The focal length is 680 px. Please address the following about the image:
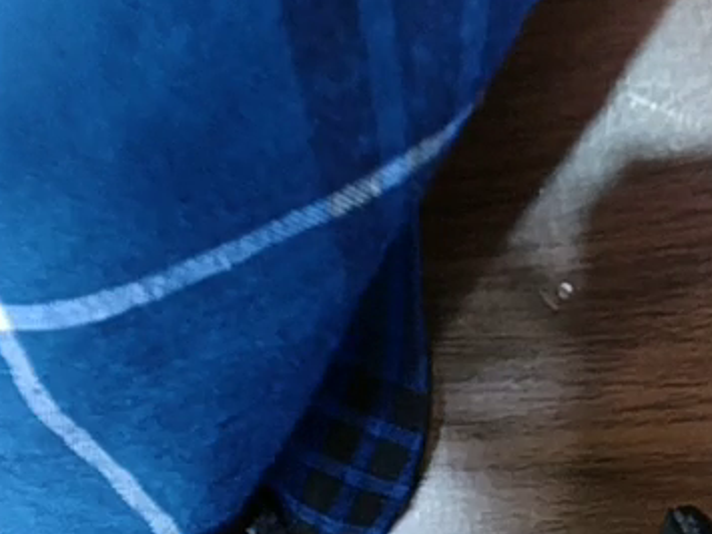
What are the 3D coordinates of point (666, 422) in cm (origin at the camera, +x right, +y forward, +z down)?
(5.0, 10.2, 2.7)

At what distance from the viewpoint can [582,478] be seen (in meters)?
0.109

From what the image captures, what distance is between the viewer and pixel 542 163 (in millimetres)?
107

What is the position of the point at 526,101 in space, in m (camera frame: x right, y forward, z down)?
(0.028, 0.107, -0.027)

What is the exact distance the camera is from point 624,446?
0.105 metres

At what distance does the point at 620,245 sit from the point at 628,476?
0.131 feet

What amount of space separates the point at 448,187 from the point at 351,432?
44 mm

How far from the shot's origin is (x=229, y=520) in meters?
0.091

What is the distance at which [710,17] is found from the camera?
0.302 ft

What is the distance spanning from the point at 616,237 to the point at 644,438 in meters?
0.034

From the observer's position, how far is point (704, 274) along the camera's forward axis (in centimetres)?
9.7

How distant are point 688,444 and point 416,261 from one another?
0.182 ft

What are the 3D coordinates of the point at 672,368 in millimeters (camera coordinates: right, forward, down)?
(50, 101, 17)

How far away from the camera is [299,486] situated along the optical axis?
0.348 feet

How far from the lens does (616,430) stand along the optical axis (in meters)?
0.106

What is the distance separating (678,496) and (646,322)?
0.032 meters

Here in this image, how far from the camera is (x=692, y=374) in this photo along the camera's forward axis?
0.099m

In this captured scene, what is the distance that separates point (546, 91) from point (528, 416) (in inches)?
2.17
